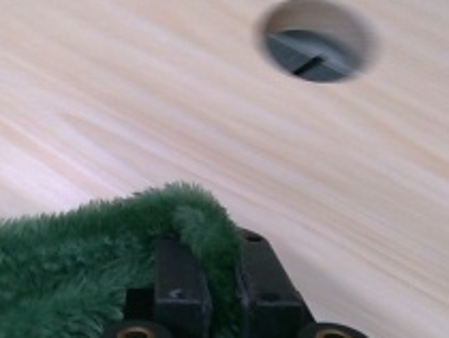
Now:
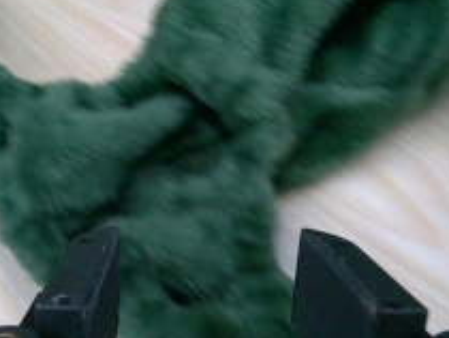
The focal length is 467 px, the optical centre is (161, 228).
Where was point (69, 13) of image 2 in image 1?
out of view
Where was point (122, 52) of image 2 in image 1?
out of view
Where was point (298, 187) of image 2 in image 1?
out of view
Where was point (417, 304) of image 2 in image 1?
on the gripper
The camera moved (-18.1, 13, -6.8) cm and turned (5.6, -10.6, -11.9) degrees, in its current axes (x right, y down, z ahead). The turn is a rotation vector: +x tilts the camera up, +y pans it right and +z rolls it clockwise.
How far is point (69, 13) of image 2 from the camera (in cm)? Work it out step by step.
In image 1: out of view, so can't triangulate
Depth ≈ 25.7 cm
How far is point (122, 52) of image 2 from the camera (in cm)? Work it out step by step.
In image 1: out of view, so can't triangulate
Depth ≈ 23.7 cm
